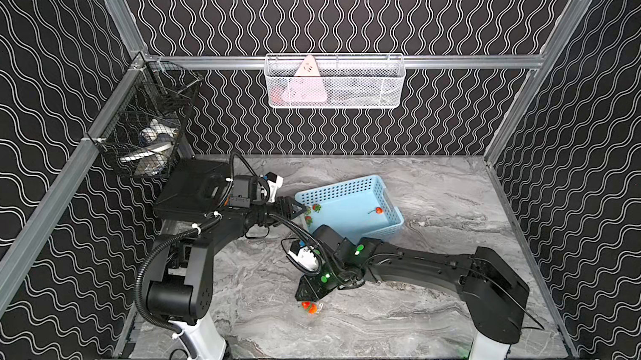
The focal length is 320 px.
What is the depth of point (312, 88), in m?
0.884
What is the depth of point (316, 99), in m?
0.904
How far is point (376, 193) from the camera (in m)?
1.087
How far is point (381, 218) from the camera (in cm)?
104.7
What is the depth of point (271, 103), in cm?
94.1
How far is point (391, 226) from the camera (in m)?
0.939
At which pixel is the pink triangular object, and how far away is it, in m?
(306, 85), 0.874 m
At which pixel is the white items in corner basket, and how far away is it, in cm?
(157, 139), 88.2 cm
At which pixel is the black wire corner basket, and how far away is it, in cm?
(149, 111), 102.5 cm
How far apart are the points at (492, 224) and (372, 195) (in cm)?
40.0
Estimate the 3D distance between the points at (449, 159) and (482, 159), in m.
0.131
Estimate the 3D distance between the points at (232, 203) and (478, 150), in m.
0.980
